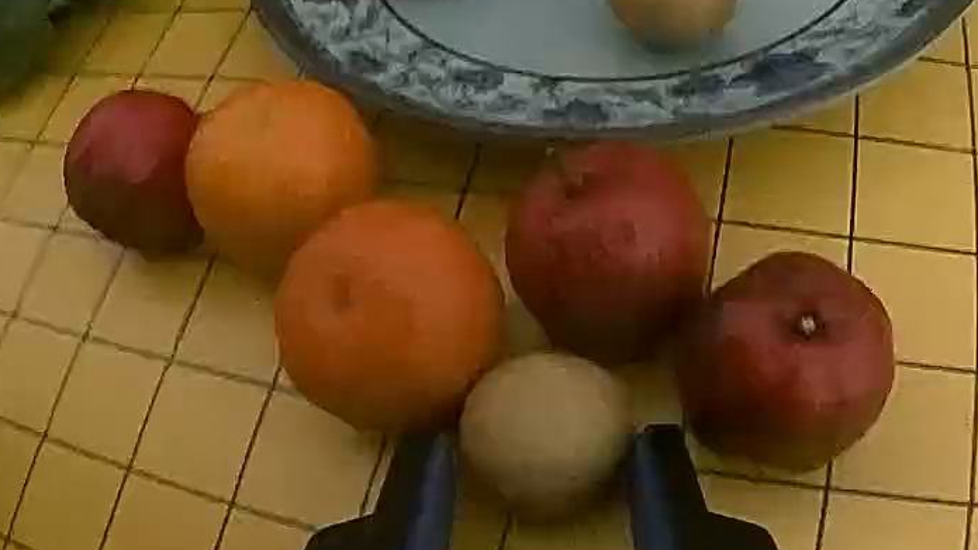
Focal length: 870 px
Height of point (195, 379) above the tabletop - 0 mm
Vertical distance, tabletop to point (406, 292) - 29 mm
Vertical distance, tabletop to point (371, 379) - 25 mm
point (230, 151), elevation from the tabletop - 29 mm
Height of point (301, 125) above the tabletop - 29 mm
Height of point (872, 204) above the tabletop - 0 mm
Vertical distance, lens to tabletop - 130 mm
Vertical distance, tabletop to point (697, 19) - 20 mm
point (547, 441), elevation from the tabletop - 20 mm
